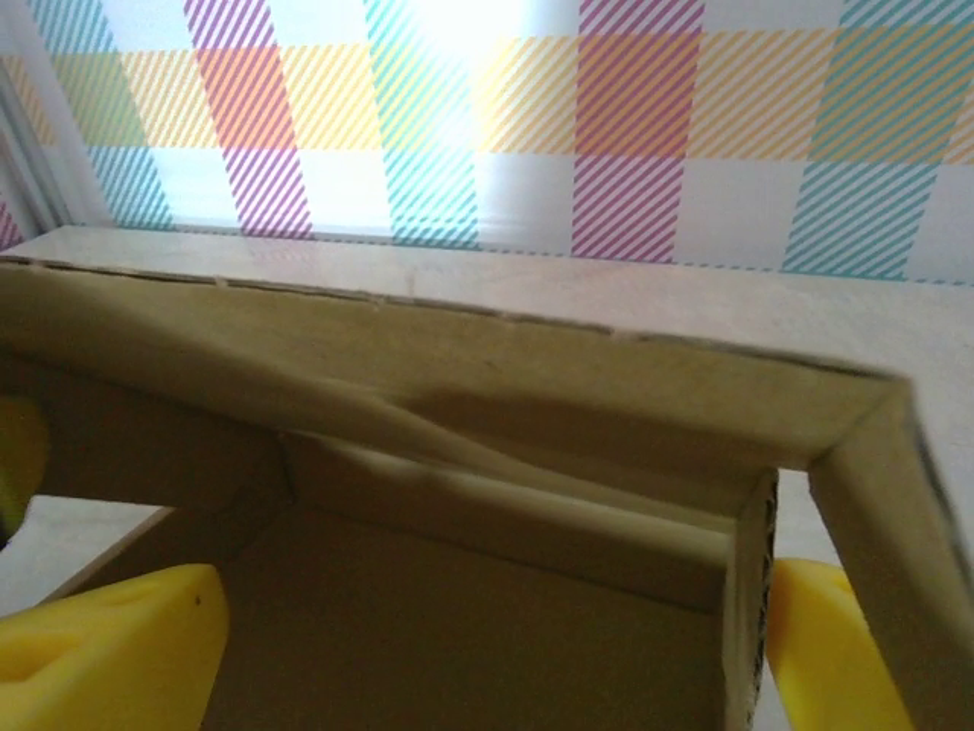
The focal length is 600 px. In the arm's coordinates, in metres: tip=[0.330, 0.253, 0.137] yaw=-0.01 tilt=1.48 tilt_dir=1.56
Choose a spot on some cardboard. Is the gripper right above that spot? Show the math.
Cardboard: pixel (472, 518)
Where the gripper would land: below the image
Gap right in the image ≈ -0.011 m
Gap up in the image ≈ 0.101 m
Image right, in the arm's axes = (cos(yaw), sin(yaw)) = (cos(-0.01), sin(-0.01)) = (1.000, -0.010)
Image up, in the arm's axes = (-sin(yaw), cos(yaw)) = (0.010, 1.000)
Move = gap right × image right + gap up × image up = -0.011 × (1.000, -0.010) + 0.101 × (0.010, 1.000) = (-0.010, 0.101) m
Target = tip + move = (0.330, 0.253) + (-0.010, 0.101) = (0.320, 0.354) m
Length of the move = √((-0.010)² + 0.101²) = 0.101 m
Lined up (within 0.02 m)? 0.101 ≥ 0.02, so no
